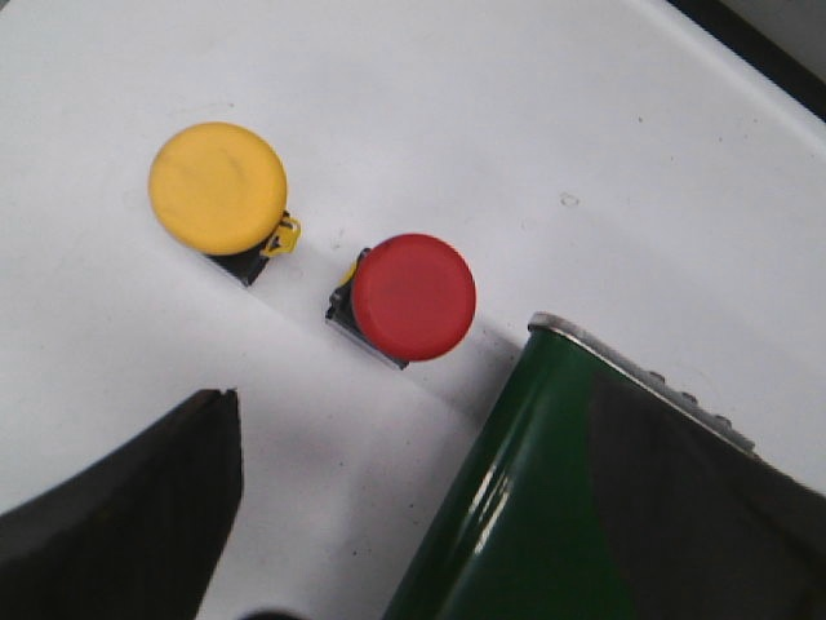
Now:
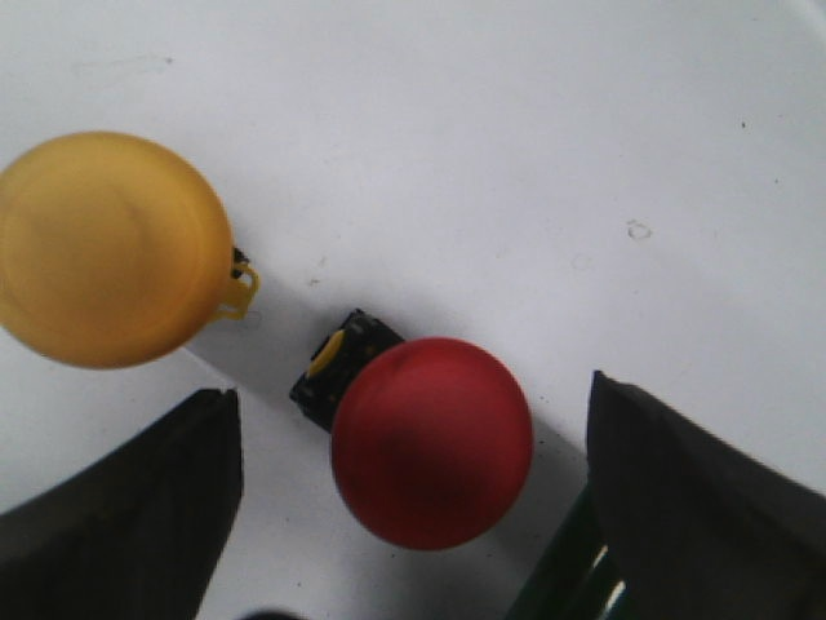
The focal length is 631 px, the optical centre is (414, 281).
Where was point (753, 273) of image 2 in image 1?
[661, 227]
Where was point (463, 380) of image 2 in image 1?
[428, 255]
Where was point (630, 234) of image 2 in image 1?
[563, 203]
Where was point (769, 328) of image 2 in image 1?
[680, 267]
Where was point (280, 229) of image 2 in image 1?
[311, 210]
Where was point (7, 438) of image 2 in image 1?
[136, 357]
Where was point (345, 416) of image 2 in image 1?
[358, 279]
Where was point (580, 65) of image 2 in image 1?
[513, 88]
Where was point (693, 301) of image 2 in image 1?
[617, 249]
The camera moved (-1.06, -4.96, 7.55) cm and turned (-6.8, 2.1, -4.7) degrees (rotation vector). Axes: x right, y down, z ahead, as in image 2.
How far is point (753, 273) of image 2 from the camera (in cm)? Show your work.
Same point in image 1: (661, 227)
Lens distortion: small
Corrected for the turn = (661, 227) rotated by (6.8, -2.1, 4.7) degrees = (645, 171)
Parallax in x = 645 − 753 = -108 px
Pixels from centre = 645 − 414 = 231 px
Depth = (focal length × move right − pixels from centre × move ahead) / parallax = (631 × (-1.06) − 231 × 7.55) / (-108) = (-668.86 − 1744.05) / (-108) = -2412.91 / (-108) = 22.3 cm
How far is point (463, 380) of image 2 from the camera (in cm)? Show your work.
Same point in image 1: (428, 255)
Lens distortion: small
Corrected for the turn = (428, 255) rotated by (6.8, -2.1, 4.7) degrees = (410, 180)
Parallax in y = 180 − 380 = -200 px
Pixels from centre = 180 − 281 = -101 px
Depth = (focal length × move down − pixels from centre × move ahead) / parallax = (631 × (-4.96) − (-101) × 7.55) / (-200) = (-3129.76 − (-762.55)) / (-200) = -2367.21 / (-200) = 11.8 cm
